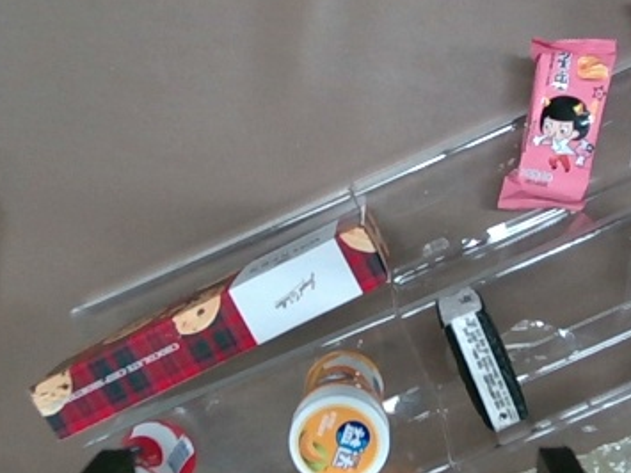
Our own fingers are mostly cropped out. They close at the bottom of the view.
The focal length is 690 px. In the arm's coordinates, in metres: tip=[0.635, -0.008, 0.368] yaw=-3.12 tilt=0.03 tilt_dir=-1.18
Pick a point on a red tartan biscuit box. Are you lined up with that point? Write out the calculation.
Red tartan biscuit box: at (333, 264)
Going straight down, the gripper lands at: (377, 261)
Gap right in the picture ≈ -0.027 m
Gap up in the picture ≈ 0.000 m
Picture right, in the arm's axes = (cos(yaw), sin(yaw)) = (cos(-3.12), sin(-3.12)) = (-1.000, -0.022)
Picture up, in the arm's axes = (-sin(yaw), cos(yaw)) = (0.022, -1.000)
Move = gap right × picture right + gap up × picture up = -0.027 × (-1.000, -0.022) + 0.000 × (0.022, -1.000) = (0.027, 0.001) m
Target = tip + move = (0.635, -0.008) + (0.027, 0.001) = (0.662, -0.007) m
Distance to move = √(0.027² + 0.001²) = 0.027 m
Lined up (within 0.02 m)? 0.027 ≥ 0.02, so no
